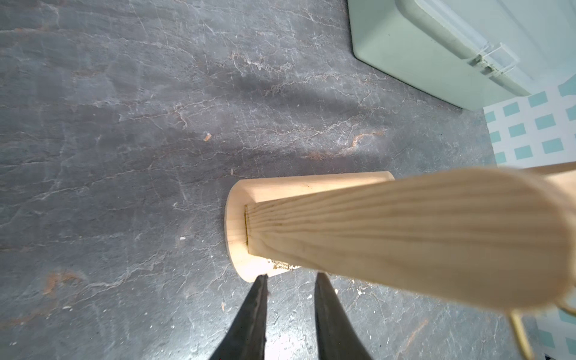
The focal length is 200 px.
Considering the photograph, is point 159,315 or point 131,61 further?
point 131,61

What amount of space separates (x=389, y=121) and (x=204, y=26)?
11.87 inches

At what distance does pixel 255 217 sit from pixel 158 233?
0.080 metres

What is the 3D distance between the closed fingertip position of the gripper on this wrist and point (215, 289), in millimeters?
112

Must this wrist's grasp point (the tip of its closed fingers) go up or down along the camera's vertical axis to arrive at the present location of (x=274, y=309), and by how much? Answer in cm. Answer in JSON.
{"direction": "down", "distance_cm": 7.2}

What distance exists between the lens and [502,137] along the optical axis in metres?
0.582

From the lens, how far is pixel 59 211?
141mm

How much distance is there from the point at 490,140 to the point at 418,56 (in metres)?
0.433

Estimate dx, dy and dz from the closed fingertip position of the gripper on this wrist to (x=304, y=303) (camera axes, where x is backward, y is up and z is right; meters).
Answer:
(-0.115, -0.075, 0.015)

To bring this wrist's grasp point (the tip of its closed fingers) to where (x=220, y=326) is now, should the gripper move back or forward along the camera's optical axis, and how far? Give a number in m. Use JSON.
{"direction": "forward", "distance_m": 0.076}

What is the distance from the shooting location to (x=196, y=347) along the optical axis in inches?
6.35

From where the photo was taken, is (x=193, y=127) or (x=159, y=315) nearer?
(x=159, y=315)

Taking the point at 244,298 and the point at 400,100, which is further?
the point at 400,100

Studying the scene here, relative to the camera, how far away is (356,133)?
0.987ft

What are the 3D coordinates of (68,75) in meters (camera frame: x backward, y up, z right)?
(-0.159, 0.074, -0.176)

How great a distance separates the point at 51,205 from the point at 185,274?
0.102 m

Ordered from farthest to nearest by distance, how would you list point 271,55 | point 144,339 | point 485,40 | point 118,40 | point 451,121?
1. point 451,121
2. point 485,40
3. point 271,55
4. point 118,40
5. point 144,339

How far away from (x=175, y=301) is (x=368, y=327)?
217 mm

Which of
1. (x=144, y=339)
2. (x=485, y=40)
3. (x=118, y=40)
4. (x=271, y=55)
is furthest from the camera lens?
(x=485, y=40)

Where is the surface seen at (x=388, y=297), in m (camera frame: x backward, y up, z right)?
(-0.265, -0.152, 0.130)

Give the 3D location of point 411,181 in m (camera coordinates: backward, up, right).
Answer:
(-0.061, -0.002, 0.036)

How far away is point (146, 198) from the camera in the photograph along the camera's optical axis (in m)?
0.166

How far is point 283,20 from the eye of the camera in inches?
10.95

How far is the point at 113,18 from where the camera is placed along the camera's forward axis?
0.597 feet

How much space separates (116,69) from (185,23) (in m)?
0.084

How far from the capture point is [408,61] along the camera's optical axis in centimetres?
32.8

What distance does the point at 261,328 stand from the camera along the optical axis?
0.266ft
